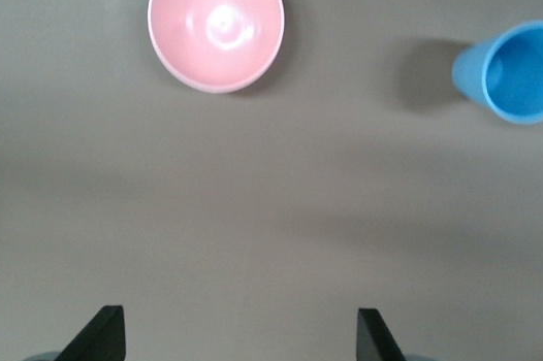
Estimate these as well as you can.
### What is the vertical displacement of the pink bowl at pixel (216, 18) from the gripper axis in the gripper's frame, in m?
0.194m up

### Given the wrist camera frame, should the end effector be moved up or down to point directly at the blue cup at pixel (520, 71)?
Up

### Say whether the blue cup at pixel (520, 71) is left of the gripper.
Nope

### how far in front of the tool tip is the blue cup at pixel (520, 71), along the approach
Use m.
Approx. 0.263m

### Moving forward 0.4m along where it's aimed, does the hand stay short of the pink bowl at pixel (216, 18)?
Nope

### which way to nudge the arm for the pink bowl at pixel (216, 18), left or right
Left

